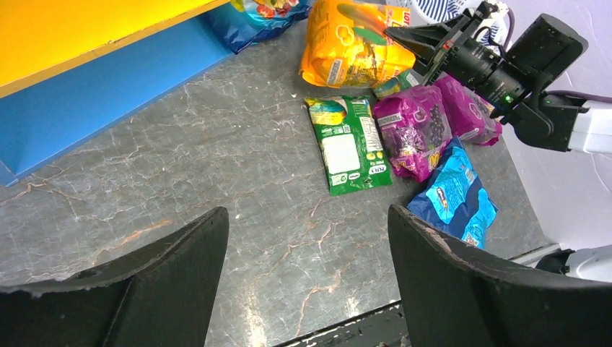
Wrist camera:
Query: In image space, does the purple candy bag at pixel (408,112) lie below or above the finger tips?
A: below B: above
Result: B
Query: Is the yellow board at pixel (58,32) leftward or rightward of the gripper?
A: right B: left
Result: B
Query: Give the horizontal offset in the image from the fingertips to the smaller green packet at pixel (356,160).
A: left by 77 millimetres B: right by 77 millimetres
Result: B
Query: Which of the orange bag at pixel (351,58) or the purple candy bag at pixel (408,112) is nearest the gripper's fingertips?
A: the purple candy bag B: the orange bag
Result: B
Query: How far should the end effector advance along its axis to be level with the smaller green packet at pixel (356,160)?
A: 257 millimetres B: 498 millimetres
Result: A
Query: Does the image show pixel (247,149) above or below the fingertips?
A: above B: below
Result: A
